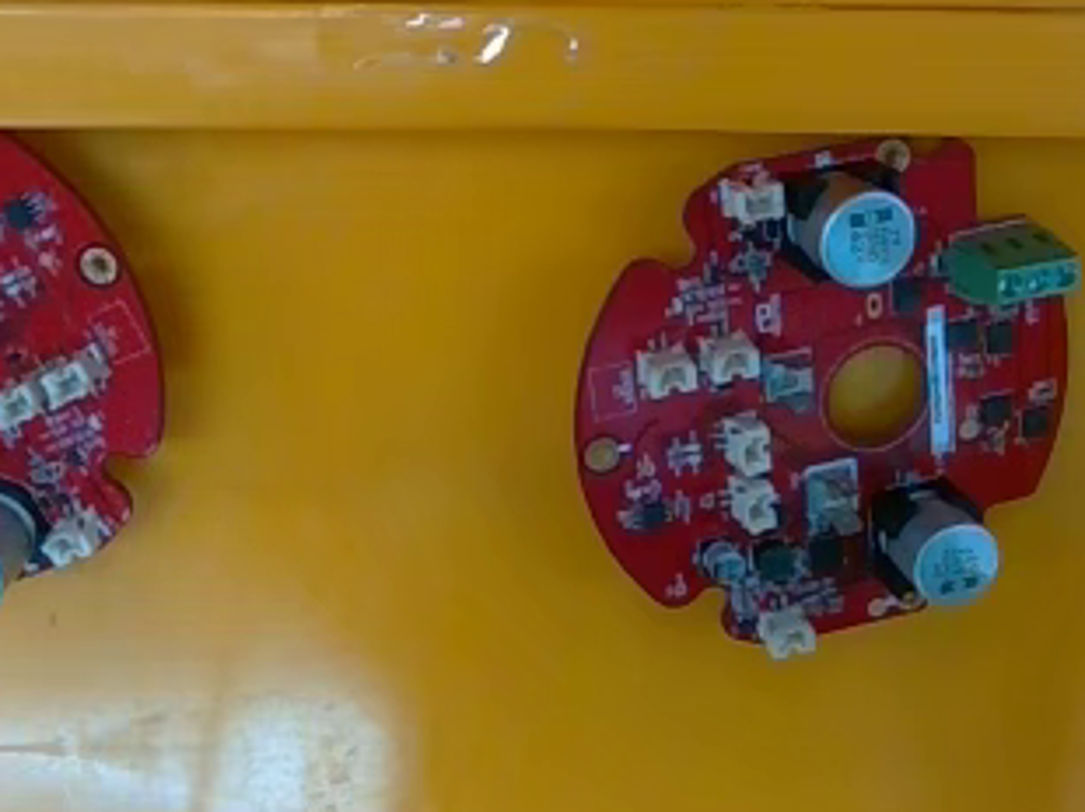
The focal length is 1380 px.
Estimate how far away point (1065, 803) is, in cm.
28.2
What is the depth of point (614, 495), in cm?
23.8
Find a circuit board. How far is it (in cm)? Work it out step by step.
Position in the image: (698, 428)
Edges: (637, 582), (978, 220)
Span in pixels = √((978 − 637)² + (582 − 220)²) = 497 px
Physical span ≈ 8.6 cm
Depth = focal length × physical span ÷ span in pixels = 1380 × 8.6 ÷ 497 = 23.9 cm
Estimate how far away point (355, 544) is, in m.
0.256
